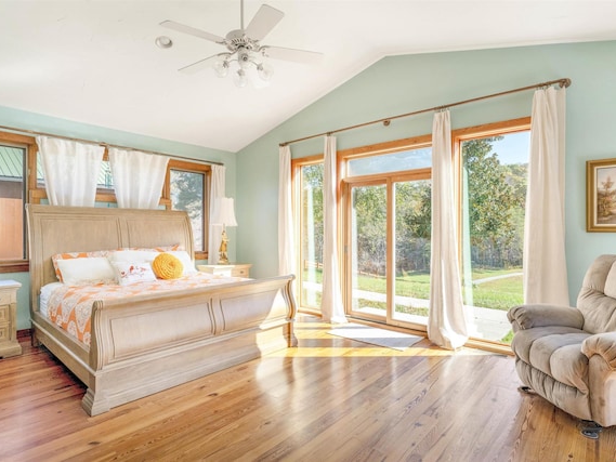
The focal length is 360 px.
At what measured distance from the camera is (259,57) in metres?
3.87

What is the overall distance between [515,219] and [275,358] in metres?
2.80

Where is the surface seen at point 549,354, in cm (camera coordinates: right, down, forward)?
(161, 82, 241)

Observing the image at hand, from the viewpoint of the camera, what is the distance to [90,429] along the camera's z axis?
220 centimetres

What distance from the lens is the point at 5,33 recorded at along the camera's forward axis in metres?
2.91

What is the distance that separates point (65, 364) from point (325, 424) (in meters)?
2.22

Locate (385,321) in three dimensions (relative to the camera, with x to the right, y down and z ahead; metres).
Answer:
(1.01, 1.19, 4.67)

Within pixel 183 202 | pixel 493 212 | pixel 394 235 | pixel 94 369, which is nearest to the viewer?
pixel 94 369

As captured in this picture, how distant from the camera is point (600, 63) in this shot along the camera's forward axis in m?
3.19

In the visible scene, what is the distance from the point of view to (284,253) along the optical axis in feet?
17.7

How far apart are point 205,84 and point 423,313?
3.84 metres

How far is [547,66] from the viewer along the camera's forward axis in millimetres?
3407

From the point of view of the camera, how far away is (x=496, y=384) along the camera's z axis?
9.52ft

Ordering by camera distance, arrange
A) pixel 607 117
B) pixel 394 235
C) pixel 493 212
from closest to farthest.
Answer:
pixel 607 117, pixel 493 212, pixel 394 235

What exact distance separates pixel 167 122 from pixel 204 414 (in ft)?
12.7

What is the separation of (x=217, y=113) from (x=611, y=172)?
4402mm

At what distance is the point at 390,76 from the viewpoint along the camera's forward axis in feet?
14.6

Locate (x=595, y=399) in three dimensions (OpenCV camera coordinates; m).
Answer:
(1.73, 1.01, 2.18)

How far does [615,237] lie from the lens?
313cm

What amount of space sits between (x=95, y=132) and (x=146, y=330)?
10.2 ft

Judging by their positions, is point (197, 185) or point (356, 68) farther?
point (197, 185)

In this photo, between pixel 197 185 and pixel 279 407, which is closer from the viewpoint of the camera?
pixel 279 407

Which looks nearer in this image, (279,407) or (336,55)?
(279,407)
